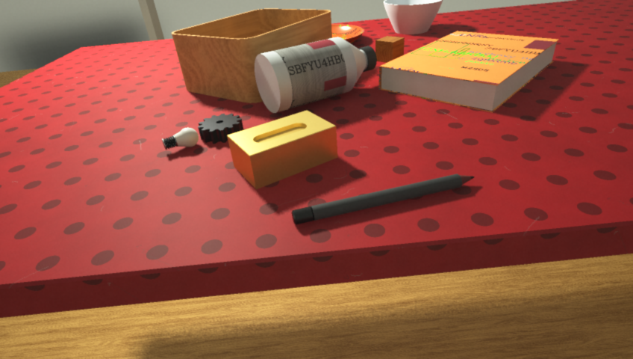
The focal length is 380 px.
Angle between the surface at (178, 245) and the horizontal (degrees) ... 0
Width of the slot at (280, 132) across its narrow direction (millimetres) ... 17
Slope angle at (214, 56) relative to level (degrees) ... 90
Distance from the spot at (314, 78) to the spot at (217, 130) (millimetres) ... 123
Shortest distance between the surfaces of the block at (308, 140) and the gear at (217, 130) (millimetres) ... 53
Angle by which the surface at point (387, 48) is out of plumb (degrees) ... 0
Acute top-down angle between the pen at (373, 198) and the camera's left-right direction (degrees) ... 15
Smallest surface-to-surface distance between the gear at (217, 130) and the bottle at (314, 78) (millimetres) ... 45
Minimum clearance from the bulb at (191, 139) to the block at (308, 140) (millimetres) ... 63
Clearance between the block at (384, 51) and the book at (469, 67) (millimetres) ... 48
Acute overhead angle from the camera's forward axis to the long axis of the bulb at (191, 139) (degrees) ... 62
